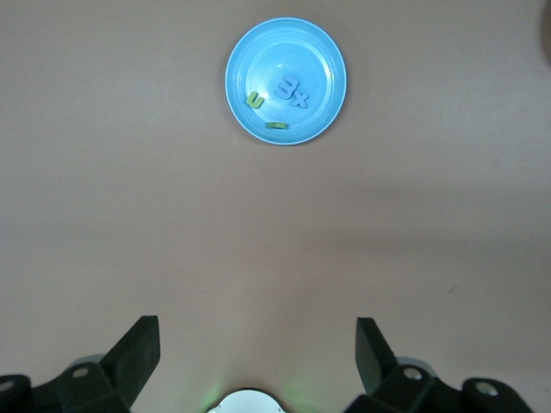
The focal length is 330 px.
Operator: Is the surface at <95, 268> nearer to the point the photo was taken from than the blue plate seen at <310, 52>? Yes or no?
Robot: No
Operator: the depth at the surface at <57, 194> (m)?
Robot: 0.625 m.
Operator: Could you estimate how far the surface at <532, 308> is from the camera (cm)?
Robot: It's roughly 64.3 cm from the lens.
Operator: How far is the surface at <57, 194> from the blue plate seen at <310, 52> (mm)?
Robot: I'd say 530 mm.
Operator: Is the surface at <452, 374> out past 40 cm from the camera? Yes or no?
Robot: Yes
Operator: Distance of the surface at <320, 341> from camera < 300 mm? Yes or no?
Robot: No
